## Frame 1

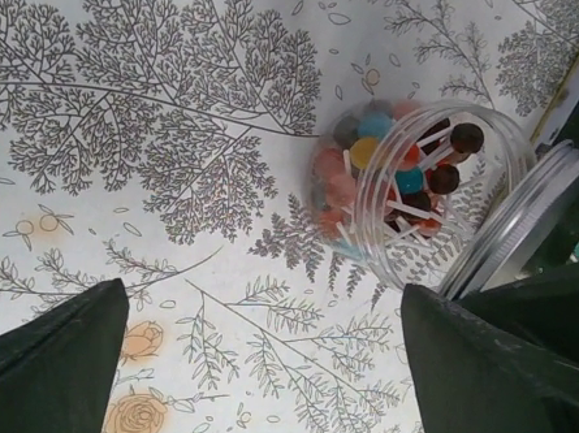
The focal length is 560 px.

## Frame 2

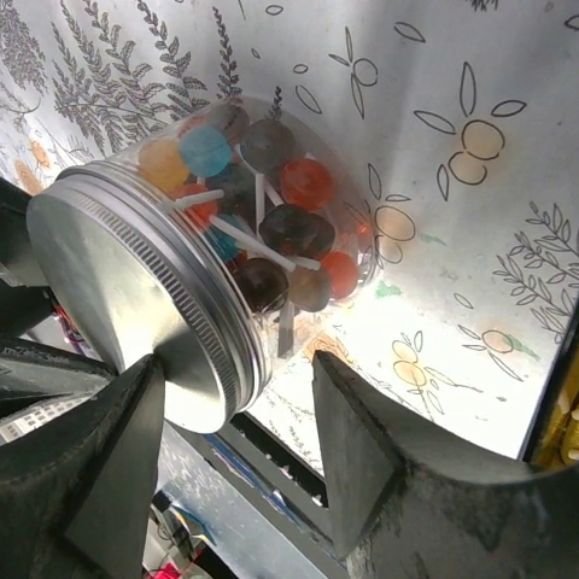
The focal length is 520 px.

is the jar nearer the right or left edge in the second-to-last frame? right
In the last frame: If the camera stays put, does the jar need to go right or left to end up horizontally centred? right
